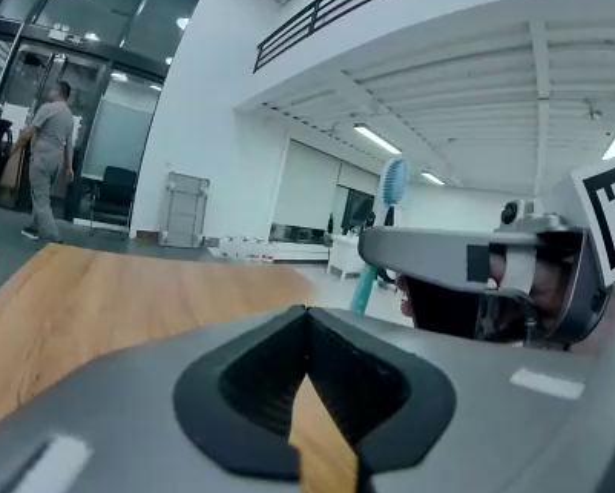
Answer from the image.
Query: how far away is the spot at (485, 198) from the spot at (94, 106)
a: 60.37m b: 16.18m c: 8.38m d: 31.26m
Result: c: 8.38m
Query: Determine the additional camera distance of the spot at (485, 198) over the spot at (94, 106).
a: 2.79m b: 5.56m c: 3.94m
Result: a: 2.79m
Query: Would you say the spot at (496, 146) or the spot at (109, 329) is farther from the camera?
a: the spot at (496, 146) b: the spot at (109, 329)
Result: a: the spot at (496, 146)
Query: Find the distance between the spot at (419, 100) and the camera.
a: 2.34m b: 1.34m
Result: a: 2.34m
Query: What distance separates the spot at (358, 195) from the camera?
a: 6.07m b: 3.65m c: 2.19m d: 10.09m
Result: a: 6.07m
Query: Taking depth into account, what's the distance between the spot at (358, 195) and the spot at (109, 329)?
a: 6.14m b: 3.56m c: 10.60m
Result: a: 6.14m
